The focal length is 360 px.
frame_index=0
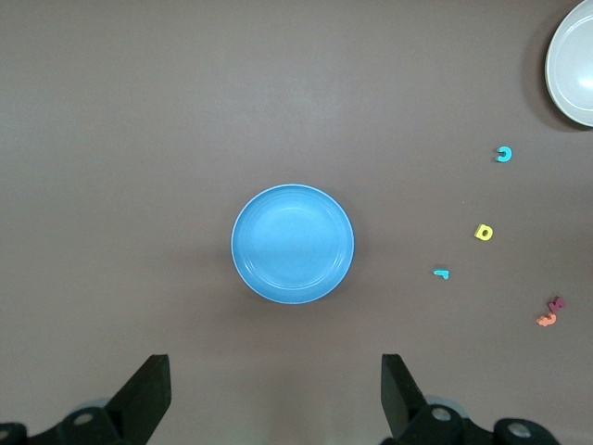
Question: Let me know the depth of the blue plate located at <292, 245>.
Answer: Roughly 59.8 centimetres.

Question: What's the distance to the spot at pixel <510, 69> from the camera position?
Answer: It's about 56.6 centimetres away.

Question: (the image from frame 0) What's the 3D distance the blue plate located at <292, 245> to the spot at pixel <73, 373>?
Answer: 45.1 centimetres

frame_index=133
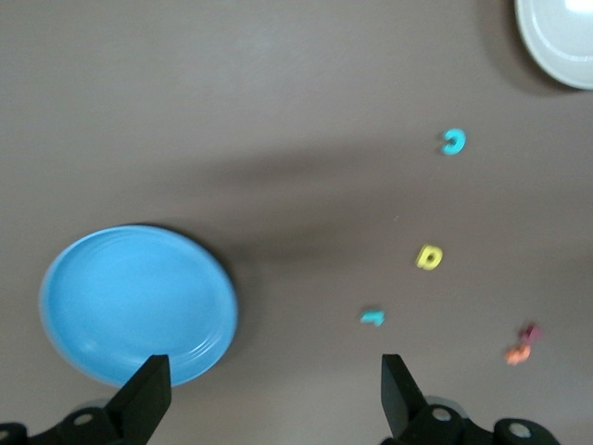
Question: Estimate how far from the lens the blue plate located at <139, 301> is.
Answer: Roughly 39.9 centimetres.

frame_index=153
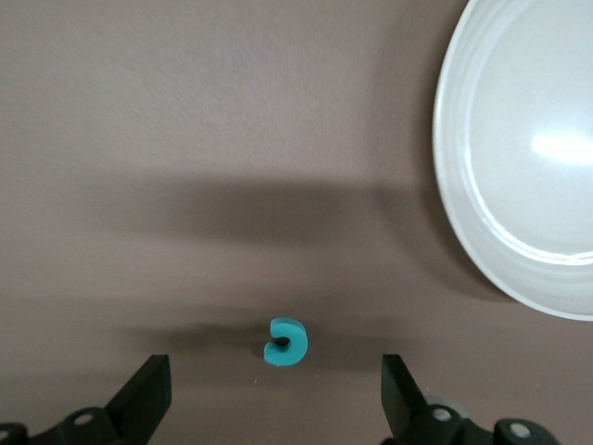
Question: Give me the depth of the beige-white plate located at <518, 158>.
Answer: Close to 19.0 centimetres.

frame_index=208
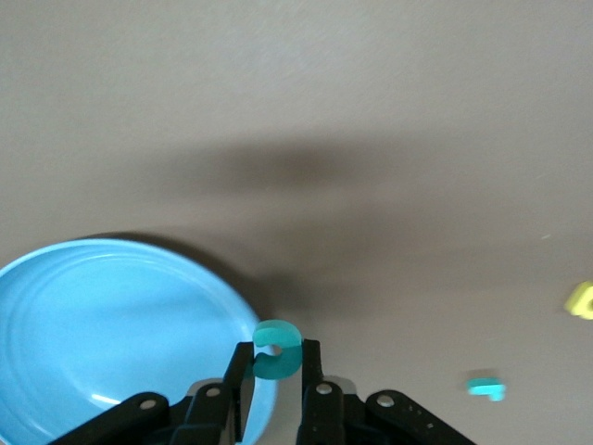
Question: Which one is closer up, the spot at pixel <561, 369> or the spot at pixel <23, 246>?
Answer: The spot at pixel <23, 246>, it seems.

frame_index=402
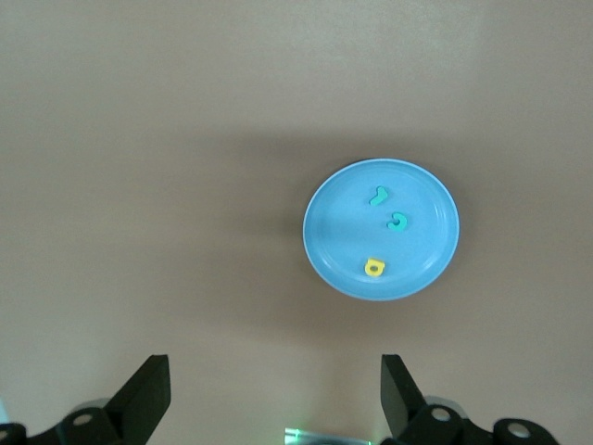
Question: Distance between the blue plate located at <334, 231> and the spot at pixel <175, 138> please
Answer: Around 24.1 centimetres.

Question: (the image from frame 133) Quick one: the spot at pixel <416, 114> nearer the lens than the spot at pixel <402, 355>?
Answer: Yes.

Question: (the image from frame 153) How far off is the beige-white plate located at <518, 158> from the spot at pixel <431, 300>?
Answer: Best guess: 9.0 centimetres.

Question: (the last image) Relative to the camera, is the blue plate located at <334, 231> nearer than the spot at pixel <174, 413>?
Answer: Yes.

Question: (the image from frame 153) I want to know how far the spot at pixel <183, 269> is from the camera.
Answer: Somewhere near 18.4 centimetres.

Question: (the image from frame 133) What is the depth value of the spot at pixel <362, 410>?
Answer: Around 48.5 centimetres.

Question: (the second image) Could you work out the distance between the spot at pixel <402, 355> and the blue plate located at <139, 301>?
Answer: Approximately 32.9 centimetres.

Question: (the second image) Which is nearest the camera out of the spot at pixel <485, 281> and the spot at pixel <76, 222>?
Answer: The spot at pixel <76, 222>.

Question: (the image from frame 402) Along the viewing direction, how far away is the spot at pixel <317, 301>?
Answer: Roughly 53.6 centimetres from the viewpoint.

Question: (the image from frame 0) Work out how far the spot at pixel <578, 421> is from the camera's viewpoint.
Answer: Looks like 67.4 centimetres.

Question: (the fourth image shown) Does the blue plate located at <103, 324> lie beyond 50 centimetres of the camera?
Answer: No.

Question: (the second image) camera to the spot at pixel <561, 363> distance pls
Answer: Its depth is about 49.4 centimetres.

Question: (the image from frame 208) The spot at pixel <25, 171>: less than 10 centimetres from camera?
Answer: No.

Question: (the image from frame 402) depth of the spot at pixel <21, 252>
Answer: Roughly 55.9 centimetres.

